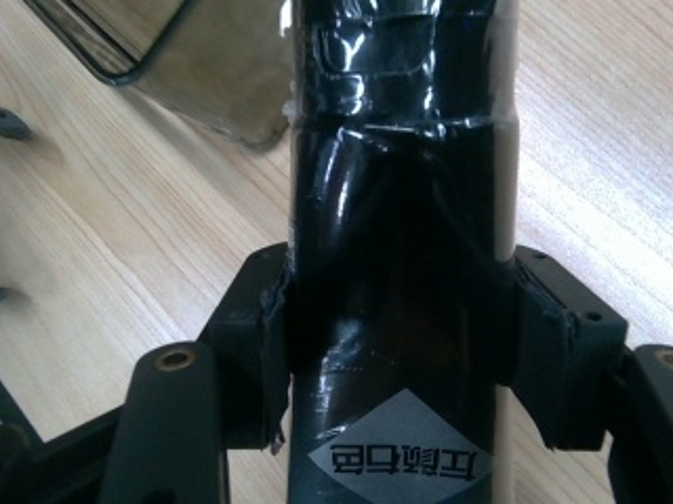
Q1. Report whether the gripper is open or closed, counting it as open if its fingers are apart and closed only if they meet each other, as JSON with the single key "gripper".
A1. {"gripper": "open"}

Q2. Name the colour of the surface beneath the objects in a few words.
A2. Light beige, like pale wood

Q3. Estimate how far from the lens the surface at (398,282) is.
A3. Looks like 7.6 centimeters.

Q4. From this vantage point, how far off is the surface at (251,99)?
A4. That's 15.4 centimeters.

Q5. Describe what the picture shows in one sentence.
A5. A glossy black packet with a grey diamond-shaped label sits between two black gripper fingers above a pale wood-grain surface, with part of a translucent smoky container at the upper left.

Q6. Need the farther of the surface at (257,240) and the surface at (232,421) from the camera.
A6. The surface at (257,240), by depth.

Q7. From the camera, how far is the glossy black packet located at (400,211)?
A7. I'd estimate 7.4 centimeters.

